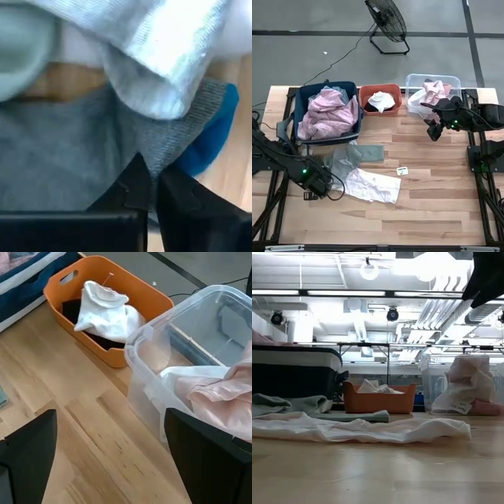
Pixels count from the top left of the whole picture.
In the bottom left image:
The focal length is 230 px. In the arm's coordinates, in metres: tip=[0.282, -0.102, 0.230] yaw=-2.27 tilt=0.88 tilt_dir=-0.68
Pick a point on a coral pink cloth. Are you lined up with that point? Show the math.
Coral pink cloth: pixel (243, 395)
Spot straight below the gripper: (106, 477)
Gap right in the image ≈ 0.131 m
Gap up in the image ≈ 0.055 m
Image right, in the arm's axes = (cos(yaw), sin(yaw)) = (cos(-2.27), sin(-2.27)) = (-0.644, -0.765)
Image up, in the arm's axes = (-sin(yaw), cos(yaw)) = (0.765, -0.644)
Move = gap right × image right + gap up × image up = 0.131 × (-0.644, -0.765) + 0.055 × (0.765, -0.644) = (-0.042, -0.136) m
Goal = tip + move = (0.282, -0.102) + (-0.042, -0.136) = (0.240, -0.238) m
Length of the move = √((-0.042)² + (-0.136)²) = 0.142 m
Lined up (within 0.02 m)? 0.142 ≥ 0.02, so no
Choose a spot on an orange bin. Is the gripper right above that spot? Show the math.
Orange bin: pixel (159, 297)
Spot straight below the gripper: (106, 477)
Gap right in the image ≈ 0.097 m
Gap up in the image ≈ 0.276 m
Image right, in the arm's axes = (cos(yaw), sin(yaw)) = (cos(-2.27), sin(-2.27)) = (-0.644, -0.765)
Image up, in the arm's axes = (-sin(yaw), cos(yaw)) = (0.765, -0.644)
Move = gap right × image right + gap up × image up = 0.097 × (-0.644, -0.765) + 0.276 × (0.765, -0.644) = (0.149, -0.252) m
Goal = tip + move = (0.282, -0.102) + (0.149, -0.252) = (0.431, -0.354) m
Length of the move = √(0.149² + (-0.252)²) = 0.293 m
Lined up (within 0.02 m)? 0.293 ≥ 0.02, so no
